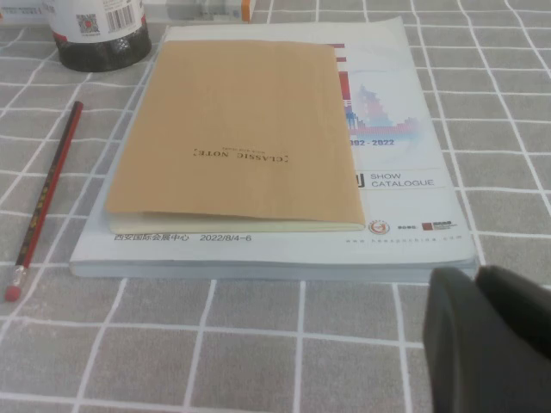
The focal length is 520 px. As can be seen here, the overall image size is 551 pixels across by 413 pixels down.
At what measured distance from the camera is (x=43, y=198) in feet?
1.073

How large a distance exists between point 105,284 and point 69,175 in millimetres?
104

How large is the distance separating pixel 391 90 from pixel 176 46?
0.176 metres

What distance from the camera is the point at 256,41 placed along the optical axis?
0.431 metres

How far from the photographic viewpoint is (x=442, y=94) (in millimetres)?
411

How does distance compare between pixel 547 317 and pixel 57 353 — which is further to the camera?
pixel 57 353

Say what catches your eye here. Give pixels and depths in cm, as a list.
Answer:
- white catalogue (413, 198): 30.4 cm
- brown notebook (237, 129): 33.8 cm

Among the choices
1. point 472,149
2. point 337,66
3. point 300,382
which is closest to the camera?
point 300,382

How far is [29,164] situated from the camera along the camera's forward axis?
35.9cm

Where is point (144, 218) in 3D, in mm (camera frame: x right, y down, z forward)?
(-68, 3, 286)

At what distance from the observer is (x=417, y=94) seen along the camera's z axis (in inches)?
15.21

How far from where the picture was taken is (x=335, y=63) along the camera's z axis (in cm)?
41.3

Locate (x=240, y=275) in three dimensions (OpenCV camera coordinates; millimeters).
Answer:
(-15, 34, 279)

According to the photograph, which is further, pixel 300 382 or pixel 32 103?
pixel 32 103

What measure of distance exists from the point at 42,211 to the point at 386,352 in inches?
8.56

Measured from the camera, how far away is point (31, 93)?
0.429 meters

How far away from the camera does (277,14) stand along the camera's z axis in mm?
530

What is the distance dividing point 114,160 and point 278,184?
0.112 meters
